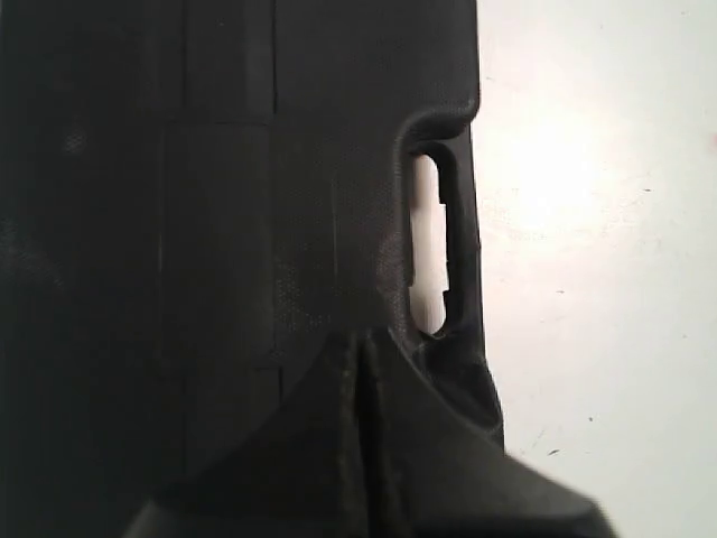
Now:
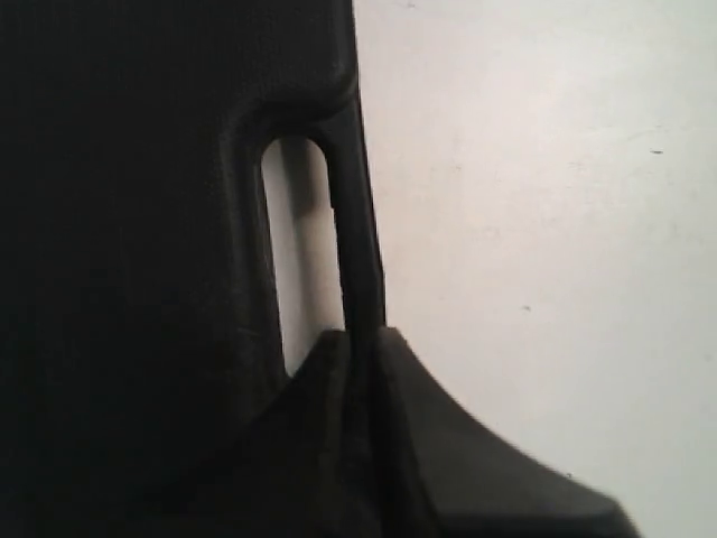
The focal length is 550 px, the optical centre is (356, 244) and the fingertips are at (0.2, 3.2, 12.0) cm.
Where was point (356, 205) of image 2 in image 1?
[466, 200]
